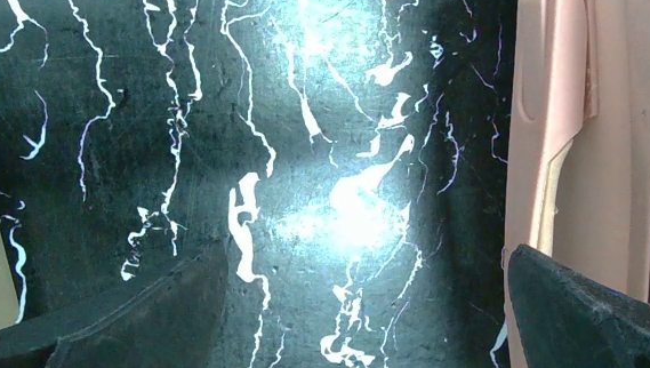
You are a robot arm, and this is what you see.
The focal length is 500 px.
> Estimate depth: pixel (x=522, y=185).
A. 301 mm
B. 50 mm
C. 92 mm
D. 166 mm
D. 166 mm
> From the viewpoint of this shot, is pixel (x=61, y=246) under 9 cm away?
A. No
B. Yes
A. No
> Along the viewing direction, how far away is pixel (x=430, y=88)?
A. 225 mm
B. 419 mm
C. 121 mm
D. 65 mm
A. 225 mm
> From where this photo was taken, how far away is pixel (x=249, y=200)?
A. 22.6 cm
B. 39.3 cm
A. 22.6 cm
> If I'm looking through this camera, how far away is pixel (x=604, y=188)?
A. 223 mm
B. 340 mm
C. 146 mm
C. 146 mm
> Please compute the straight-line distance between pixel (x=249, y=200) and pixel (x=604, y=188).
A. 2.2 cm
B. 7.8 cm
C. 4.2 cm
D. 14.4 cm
D. 14.4 cm
